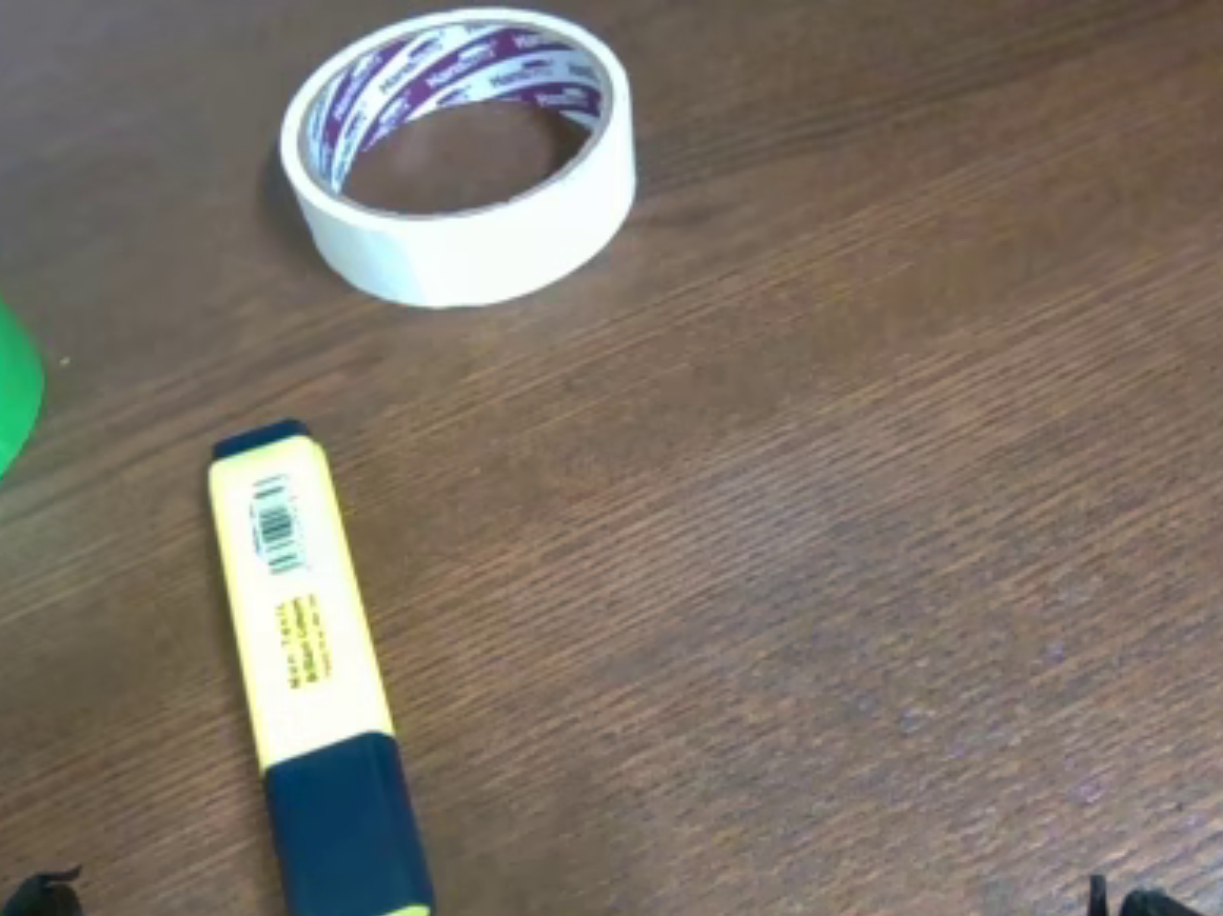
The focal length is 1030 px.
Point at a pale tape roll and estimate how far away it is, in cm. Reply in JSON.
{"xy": [466, 58], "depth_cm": 29.0}
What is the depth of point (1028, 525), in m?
0.214
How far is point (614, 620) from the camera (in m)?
0.211
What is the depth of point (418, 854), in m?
0.179
